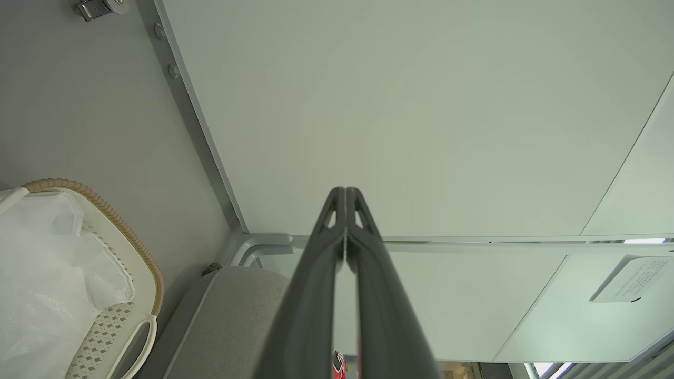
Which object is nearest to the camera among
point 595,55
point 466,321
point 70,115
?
point 70,115

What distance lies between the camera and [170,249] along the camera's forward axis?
0.661 metres

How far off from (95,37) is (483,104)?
33.47 inches

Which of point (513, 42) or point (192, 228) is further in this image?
point (192, 228)

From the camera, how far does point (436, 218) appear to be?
80.0cm

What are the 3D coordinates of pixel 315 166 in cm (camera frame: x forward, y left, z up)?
(74.0, 6.5, 9.4)

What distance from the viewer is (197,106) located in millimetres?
650

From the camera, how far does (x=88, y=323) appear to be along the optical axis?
39.6cm

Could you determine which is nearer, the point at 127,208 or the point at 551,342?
the point at 127,208

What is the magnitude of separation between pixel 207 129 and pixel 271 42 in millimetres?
286

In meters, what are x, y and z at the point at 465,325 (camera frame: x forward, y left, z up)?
(1.025, -0.526, -0.520)

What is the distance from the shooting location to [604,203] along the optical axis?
26.91 inches

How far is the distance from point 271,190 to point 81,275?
480 mm

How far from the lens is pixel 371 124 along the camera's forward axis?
0.663 meters

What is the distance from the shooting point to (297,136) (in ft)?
2.267

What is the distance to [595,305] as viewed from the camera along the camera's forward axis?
893 millimetres

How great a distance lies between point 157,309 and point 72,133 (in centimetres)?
35.9

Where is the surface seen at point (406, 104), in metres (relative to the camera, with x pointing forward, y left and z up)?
(0.627, -0.170, 0.234)

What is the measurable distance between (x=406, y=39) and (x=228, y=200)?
2.307ft

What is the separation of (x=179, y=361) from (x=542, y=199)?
3.278 feet

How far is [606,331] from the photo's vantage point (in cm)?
98.4

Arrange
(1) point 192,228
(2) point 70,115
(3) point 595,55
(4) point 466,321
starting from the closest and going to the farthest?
1. (2) point 70,115
2. (3) point 595,55
3. (1) point 192,228
4. (4) point 466,321

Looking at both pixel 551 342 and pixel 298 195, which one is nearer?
pixel 298 195
